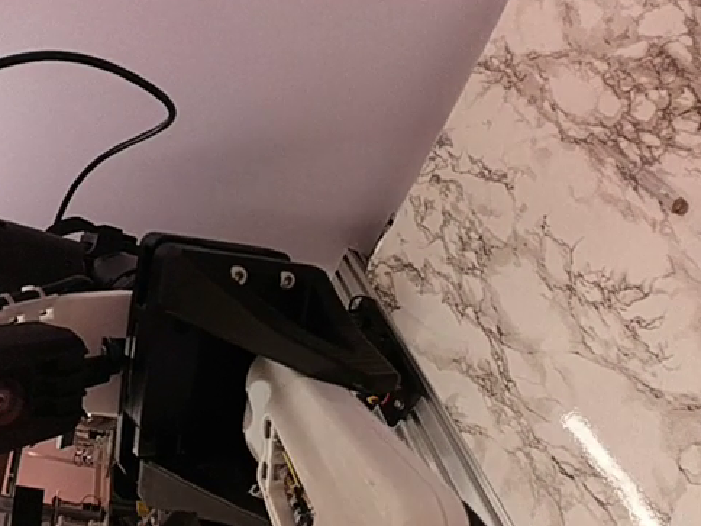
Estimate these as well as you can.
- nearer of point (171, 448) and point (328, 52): point (171, 448)
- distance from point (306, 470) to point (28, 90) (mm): 661
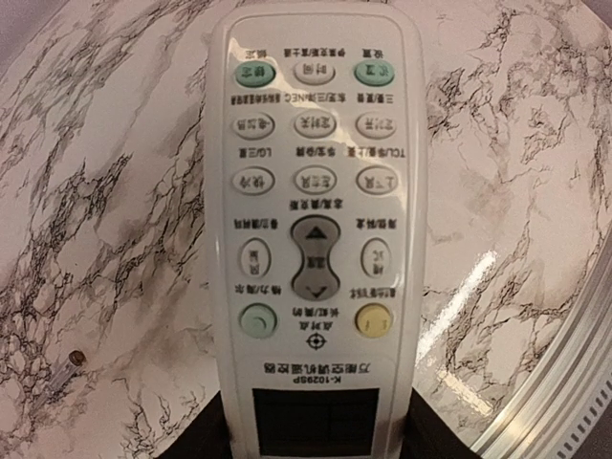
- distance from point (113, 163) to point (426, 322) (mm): 294
